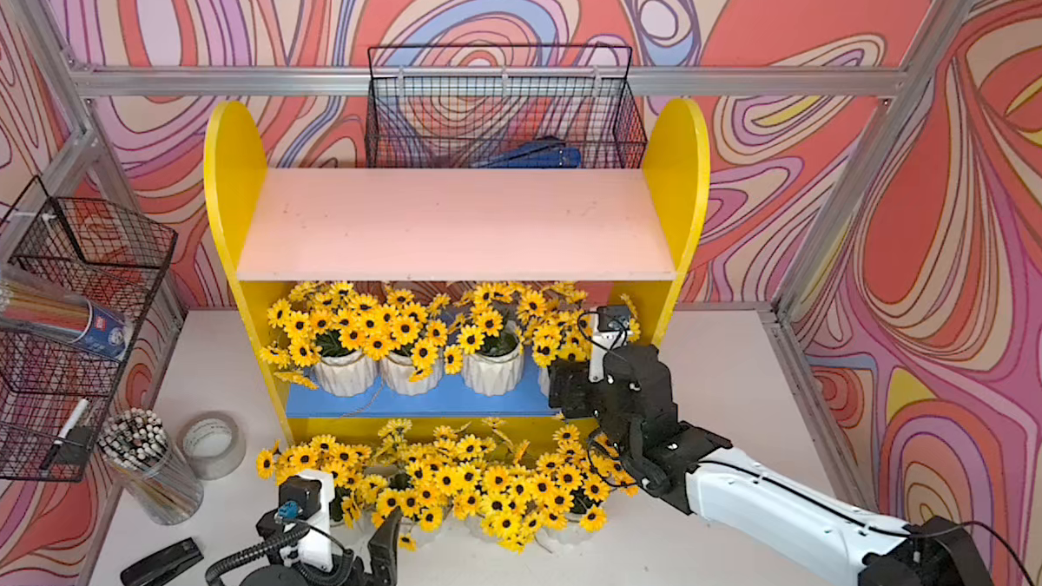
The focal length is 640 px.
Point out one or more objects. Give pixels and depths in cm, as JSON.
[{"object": "clear tube with blue cap", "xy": [106, 330], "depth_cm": 77.0}, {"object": "clear cup of pencils", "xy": [134, 443], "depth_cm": 81.5}]
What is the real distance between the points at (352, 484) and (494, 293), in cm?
31.6
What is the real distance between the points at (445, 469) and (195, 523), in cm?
41.3
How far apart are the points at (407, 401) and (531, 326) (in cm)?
21.2
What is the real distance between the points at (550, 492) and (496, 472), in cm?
7.3
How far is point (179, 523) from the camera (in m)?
0.95
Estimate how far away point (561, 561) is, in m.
0.92
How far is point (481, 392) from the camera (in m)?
0.91
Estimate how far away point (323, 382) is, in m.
0.91
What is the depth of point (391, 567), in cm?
61.3
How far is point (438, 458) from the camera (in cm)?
85.7
